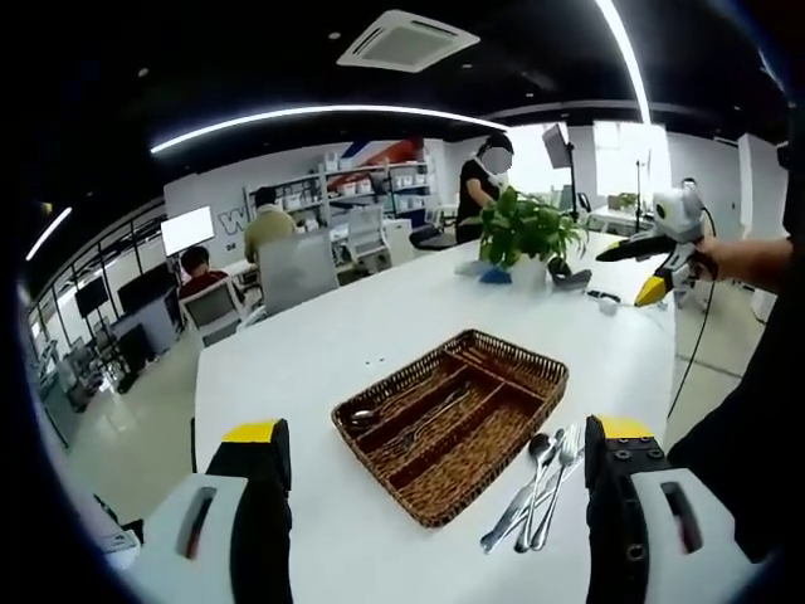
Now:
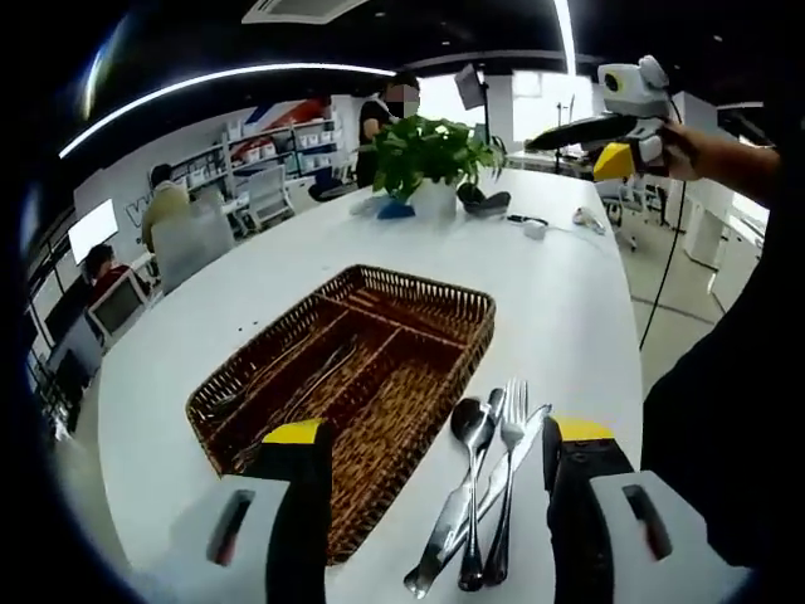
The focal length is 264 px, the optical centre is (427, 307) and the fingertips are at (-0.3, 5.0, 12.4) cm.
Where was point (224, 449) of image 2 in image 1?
[368, 448]
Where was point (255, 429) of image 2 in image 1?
[390, 437]
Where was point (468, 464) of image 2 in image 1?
[535, 472]
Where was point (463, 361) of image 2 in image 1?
[543, 408]
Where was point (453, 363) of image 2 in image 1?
[537, 408]
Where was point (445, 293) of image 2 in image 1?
[536, 360]
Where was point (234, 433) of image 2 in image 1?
[374, 438]
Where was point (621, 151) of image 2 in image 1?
[657, 284]
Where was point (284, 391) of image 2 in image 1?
[415, 415]
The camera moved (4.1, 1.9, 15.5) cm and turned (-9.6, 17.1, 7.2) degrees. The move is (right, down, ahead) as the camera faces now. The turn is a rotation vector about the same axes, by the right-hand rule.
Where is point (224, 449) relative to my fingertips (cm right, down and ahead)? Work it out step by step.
In image 1: (368, 448)
Lens distortion: too large to triangulate
Depth by eye ≈ 19.0 cm
Right of the camera ≈ -22.0 cm
Down from the camera ≈ 15.4 cm
Offset = (right, down, depth) - fingertips = (-22.0, 15.4, 19.0) - (-0.3, 5.0, 12.4) = (-21.7, 10.4, 6.6) cm
Would closing now pinch that exact spot? no
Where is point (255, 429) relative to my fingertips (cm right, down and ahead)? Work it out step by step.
In image 1: (390, 437)
Lens distortion: too large to triangulate
Depth by eye ≈ 22.9 cm
Right of the camera ≈ -19.5 cm
Down from the camera ≈ 13.9 cm
Offset = (right, down, depth) - fingertips = (-19.5, 13.9, 22.9) - (-0.3, 5.0, 12.4) = (-19.2, 8.9, 10.5) cm
Would closing now pinch that exact spot? no
